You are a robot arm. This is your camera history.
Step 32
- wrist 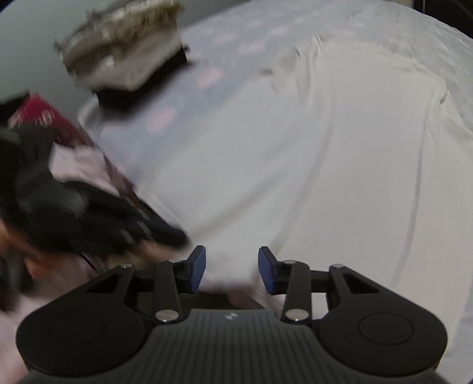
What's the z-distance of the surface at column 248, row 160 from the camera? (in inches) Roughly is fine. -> The camera is 11 inches from the surface at column 248, row 160.
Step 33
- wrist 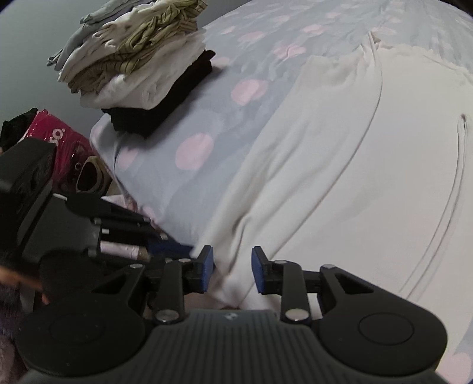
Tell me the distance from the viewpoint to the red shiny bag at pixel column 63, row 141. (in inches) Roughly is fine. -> 39 inches.
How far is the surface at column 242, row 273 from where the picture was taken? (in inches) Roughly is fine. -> The surface at column 242, row 273 sits about 9 inches away.
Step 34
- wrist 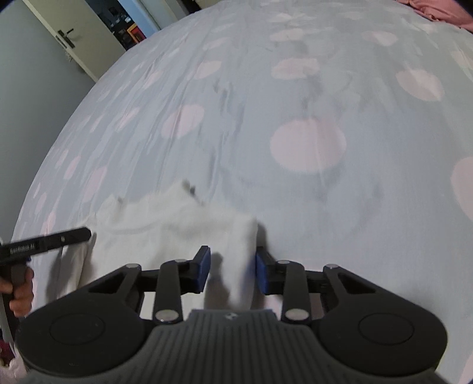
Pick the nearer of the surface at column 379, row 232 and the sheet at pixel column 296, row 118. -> It looks like the surface at column 379, row 232 is nearer.
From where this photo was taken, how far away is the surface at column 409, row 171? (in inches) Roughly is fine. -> Depth: 6 inches.
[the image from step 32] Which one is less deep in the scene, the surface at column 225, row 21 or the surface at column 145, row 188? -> The surface at column 145, row 188 is nearer the lens.
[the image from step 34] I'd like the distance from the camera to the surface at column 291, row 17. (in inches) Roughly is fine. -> 15 inches.
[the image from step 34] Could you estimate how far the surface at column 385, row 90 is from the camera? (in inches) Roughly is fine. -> 7 inches, roughly.
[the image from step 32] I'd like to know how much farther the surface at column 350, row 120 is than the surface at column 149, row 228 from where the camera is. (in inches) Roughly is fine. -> 4 inches behind.
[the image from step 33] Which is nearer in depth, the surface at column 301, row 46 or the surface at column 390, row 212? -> The surface at column 390, row 212 is closer to the camera.
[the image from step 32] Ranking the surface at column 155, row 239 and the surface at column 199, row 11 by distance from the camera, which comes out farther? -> The more distant is the surface at column 199, row 11.
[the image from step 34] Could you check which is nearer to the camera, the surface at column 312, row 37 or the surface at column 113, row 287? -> The surface at column 113, row 287, I think.
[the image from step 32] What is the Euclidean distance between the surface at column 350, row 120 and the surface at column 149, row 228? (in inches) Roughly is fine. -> They're about 12 inches apart.
